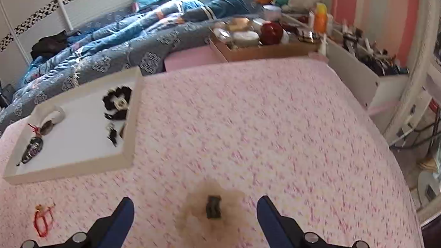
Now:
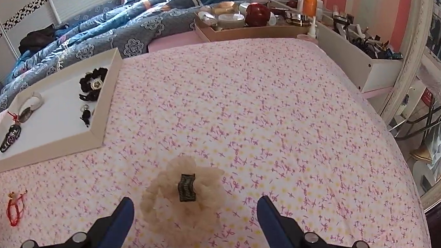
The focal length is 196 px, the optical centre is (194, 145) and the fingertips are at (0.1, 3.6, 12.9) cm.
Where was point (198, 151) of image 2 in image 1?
[221, 174]
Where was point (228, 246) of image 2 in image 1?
out of view
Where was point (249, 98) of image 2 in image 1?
[264, 123]
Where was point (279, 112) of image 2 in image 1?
[291, 137]
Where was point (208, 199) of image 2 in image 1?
[230, 217]
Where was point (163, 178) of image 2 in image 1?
[192, 199]
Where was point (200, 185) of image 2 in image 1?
[224, 204]
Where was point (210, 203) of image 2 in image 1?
[232, 220]
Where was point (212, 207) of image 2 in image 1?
[234, 223]
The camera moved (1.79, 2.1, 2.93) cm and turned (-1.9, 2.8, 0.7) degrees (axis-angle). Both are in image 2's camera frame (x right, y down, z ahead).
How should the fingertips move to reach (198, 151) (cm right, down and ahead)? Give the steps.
Same point in image 1: (221, 174)
Lens distortion: small
Without the rotation = (221, 174) rotated by (1.9, -2.8, -0.7) degrees = (212, 167)
Disparity in y = 167 − 151 = 16 px
Pixels from centre = 167 − 145 = 22 px
Depth = (focal length × move down − pixels from centre × move ahead) ÷ disparity = (196 × 2.1 − 22 × 2.93) ÷ 16 = (411.6 − 64.46) ÷ 16 = 347.14 ÷ 16 = 21.7 cm
Right of the camera = (x − centre x) × depth ÷ focal length = (198 − 194) × 21.7 ÷ 196 = 0.4 cm
Down from the camera = (y − centre y) × depth ÷ focal length = (151 − 145) × 21.7 ÷ 196 = 0.7 cm
From the fingertips = (right, down, depth) − fingertips = (0.4, 0.7, 21.7) − (0.1, 3.6, 12.9) = (0.3, -2.9, 8.8) cm
Is that point where the fingertips would close? no
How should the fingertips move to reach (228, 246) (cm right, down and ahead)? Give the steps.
Same point in image 1: out of view, so can't triangulate
Depth ≈ 15.0 cm
Right of the camera ≈ 3.0 cm
Down from the camera ≈ 8.7 cm
From the fingertips = (right, down, depth) − fingertips = (3.0, 8.7, 15.0) − (0.1, 3.6, 12.9) = (2.9, 5.1, 2.1) cm
Is that point where the fingertips would close? no
